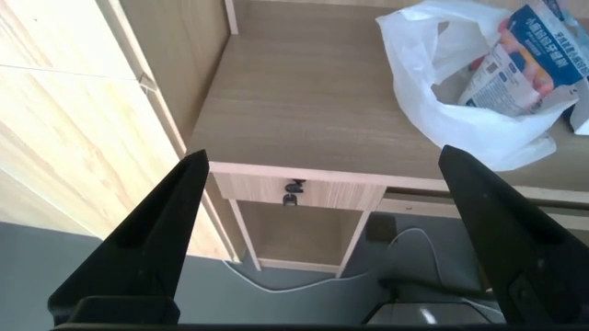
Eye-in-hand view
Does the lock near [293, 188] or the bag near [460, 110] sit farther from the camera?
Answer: The lock.
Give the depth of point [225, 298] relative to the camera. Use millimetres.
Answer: 1019 millimetres.
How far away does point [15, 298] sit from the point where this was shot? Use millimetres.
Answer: 1046 millimetres.
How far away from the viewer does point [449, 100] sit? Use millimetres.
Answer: 521 millimetres.
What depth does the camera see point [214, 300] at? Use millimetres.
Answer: 1016 millimetres.
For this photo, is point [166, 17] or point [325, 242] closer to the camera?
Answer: Point [166, 17].
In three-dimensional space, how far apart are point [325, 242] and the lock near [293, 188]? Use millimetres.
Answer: 561 millimetres.
